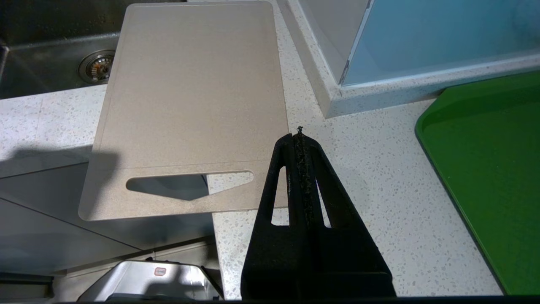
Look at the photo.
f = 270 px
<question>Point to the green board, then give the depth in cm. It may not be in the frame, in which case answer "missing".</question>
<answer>(489,177), 35.4 centimetres</answer>
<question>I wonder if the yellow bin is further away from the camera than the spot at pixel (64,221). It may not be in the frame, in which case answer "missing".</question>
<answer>missing</answer>
